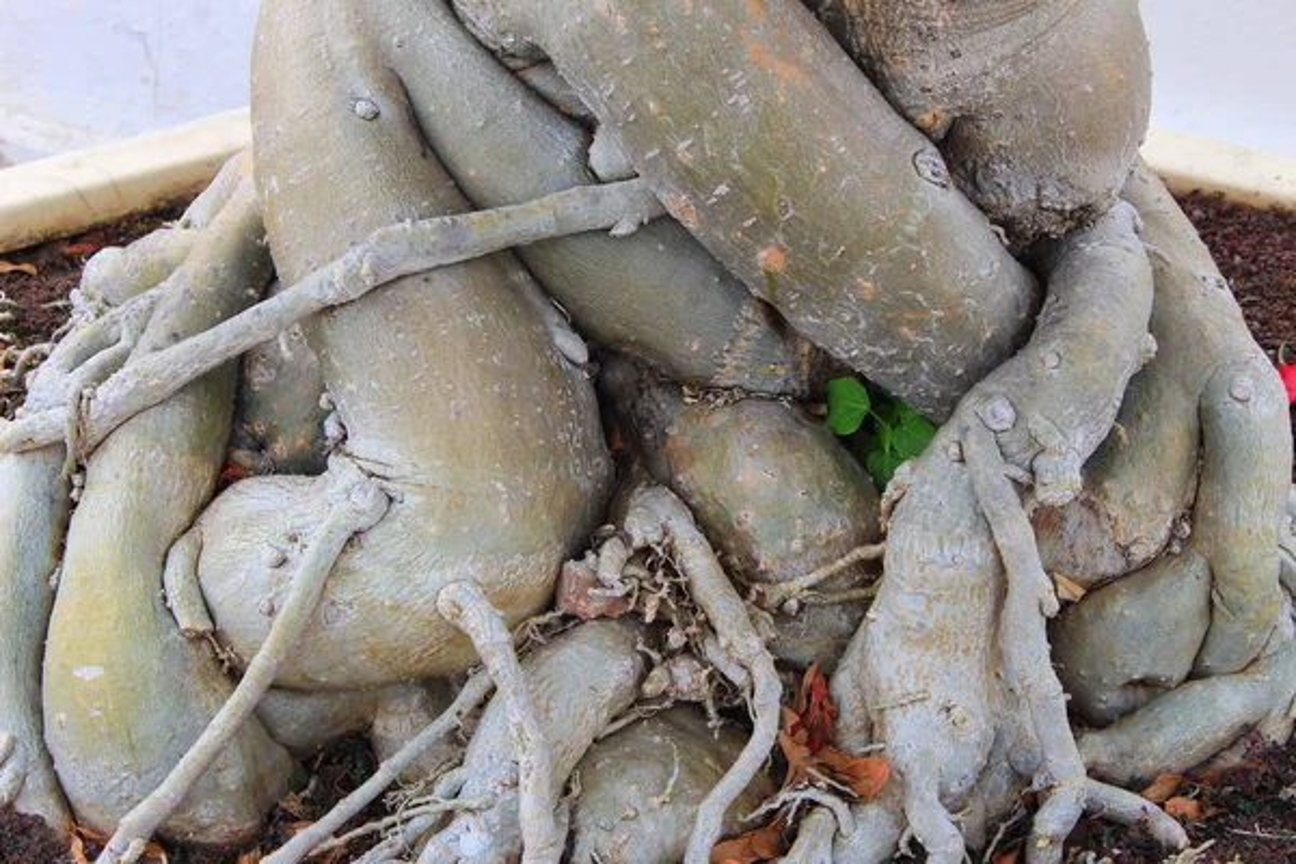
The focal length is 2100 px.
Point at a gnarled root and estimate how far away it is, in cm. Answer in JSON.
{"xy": [122, 582], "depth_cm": 95.9}
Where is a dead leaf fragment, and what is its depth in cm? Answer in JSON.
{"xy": [815, 709], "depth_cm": 98.4}
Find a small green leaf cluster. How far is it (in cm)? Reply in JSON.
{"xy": [875, 426], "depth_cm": 104.3}
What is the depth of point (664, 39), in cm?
86.2
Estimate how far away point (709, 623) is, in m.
0.977
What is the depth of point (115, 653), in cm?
94.9
